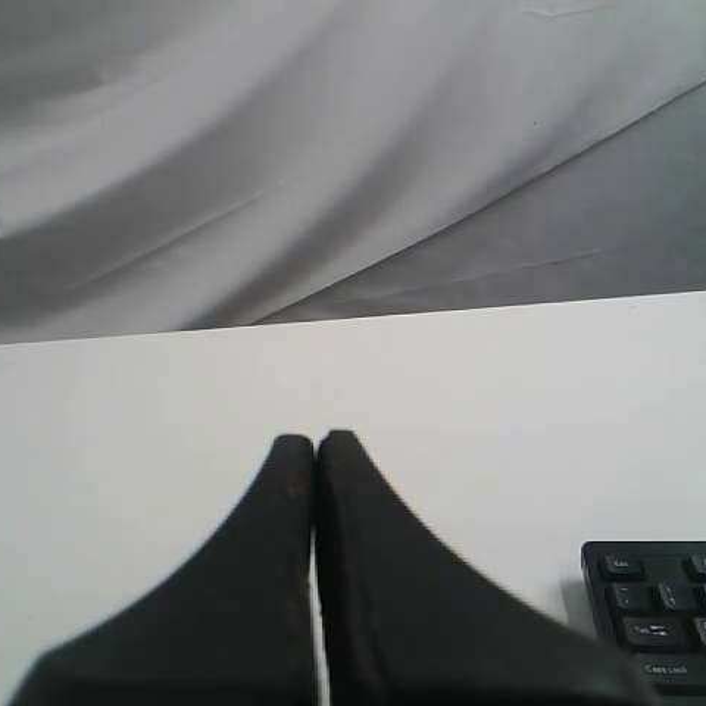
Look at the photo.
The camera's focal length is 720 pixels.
Input: What left-right shift would put the TCP in line with the keyboard at (x=693, y=618)?
1: left by 15.6 cm
2: right by 15.6 cm
Output: 2
Input: In the image, to point at the keyboard at (x=693, y=618), up or down for the end effector?
1: down
2: up
Output: 1
